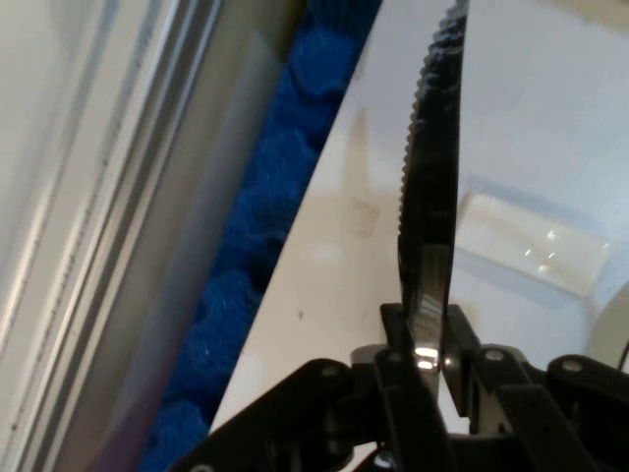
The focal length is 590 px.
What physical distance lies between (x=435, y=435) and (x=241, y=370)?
0.959 ft

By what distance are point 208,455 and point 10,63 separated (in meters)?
0.413

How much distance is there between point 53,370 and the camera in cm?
43.5

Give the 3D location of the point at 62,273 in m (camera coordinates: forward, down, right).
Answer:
(0.419, 0.027, -0.177)

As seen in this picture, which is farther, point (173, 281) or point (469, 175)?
point (173, 281)

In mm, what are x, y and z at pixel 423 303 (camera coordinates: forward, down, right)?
(159, 18, 29)

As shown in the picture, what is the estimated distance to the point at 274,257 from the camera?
60.5 cm

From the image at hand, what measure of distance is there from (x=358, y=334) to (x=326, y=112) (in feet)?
0.939

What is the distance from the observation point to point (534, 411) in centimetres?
10.5

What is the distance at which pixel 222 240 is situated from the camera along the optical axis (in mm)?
633

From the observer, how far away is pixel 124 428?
622 mm

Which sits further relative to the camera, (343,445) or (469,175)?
(469,175)

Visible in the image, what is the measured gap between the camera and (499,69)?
13.00 inches

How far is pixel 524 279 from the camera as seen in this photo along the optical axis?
12.95 inches

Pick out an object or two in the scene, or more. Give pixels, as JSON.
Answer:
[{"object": "serrated knife", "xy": [431, 226]}]

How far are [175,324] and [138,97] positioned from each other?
0.995 feet

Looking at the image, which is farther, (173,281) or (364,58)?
(173,281)

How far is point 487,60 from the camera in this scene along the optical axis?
1.088 ft
